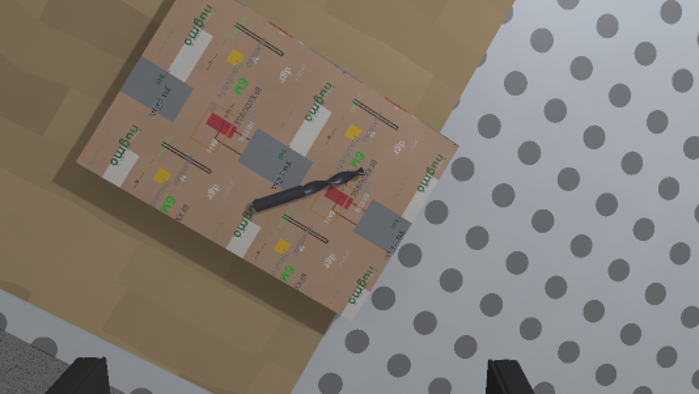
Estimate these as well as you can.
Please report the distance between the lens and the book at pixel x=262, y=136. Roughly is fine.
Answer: 37 centimetres.
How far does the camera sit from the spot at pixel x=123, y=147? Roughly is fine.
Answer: 36 centimetres.
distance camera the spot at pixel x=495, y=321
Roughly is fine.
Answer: 43 centimetres.
